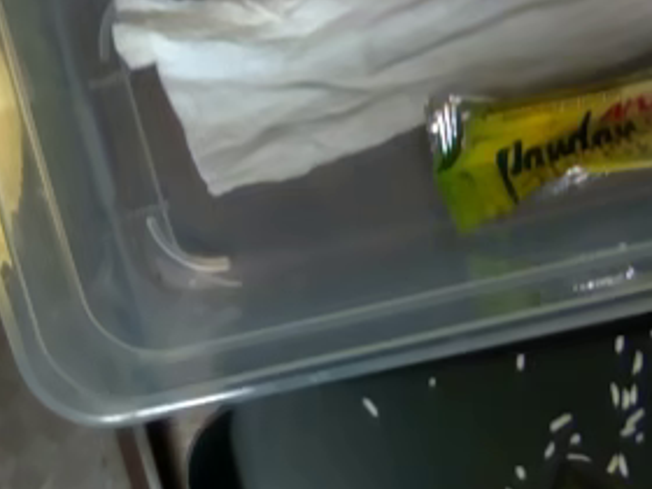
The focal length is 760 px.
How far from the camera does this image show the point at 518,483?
0.269m

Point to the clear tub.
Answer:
[98, 357]

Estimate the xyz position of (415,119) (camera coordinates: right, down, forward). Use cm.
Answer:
(2.6, -3.8, 24.3)

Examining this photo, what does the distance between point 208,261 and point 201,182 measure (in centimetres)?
2.7

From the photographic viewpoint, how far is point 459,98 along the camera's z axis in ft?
0.779

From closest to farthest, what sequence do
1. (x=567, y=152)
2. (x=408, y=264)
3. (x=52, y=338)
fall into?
(x=52, y=338) → (x=567, y=152) → (x=408, y=264)

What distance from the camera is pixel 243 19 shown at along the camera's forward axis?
0.225 meters

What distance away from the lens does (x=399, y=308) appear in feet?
0.808

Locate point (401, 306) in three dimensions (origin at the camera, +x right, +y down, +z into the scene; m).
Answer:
(0.022, 0.019, 0.247)

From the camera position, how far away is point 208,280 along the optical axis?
0.252 m

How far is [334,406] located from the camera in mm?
264

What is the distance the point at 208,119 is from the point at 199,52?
21 millimetres

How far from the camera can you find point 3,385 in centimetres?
25.5

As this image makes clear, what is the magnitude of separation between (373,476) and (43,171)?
0.509ft

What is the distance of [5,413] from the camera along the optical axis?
256 mm

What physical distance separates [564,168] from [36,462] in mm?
198

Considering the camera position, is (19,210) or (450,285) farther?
(450,285)
